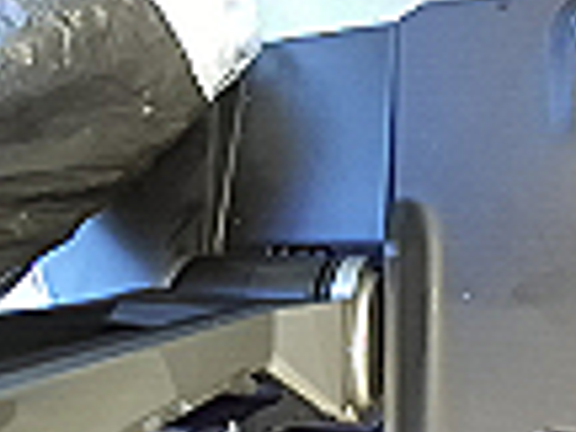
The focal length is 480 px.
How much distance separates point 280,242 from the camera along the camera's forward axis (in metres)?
0.488

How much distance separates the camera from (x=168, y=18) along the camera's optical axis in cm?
39.3

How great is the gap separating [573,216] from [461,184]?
89 mm

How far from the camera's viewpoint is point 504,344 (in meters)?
0.367

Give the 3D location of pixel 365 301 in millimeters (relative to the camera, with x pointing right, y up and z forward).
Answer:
(55, -61, 340)

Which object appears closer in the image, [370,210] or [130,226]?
[370,210]

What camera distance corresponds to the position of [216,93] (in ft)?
1.703

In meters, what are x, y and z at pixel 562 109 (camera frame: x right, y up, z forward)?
(0.222, 0.086, 0.377)

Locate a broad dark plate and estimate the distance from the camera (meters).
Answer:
[541, 216], 0.373 meters

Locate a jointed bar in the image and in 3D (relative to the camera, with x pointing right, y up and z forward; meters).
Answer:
(141, 376), at (-0.053, -0.058, 0.178)

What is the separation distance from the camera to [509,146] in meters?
0.389

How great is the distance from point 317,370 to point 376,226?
0.180 m

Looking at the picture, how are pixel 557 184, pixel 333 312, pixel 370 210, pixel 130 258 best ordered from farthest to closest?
pixel 130 258, pixel 370 210, pixel 557 184, pixel 333 312

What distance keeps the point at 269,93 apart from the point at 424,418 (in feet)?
1.160

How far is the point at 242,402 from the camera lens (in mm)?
280

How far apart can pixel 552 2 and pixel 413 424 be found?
36.5 cm

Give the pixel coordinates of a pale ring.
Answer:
[360, 328]

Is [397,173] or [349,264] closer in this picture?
[349,264]

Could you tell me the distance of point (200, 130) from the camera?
20.91 inches

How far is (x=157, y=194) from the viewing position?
53.3 centimetres
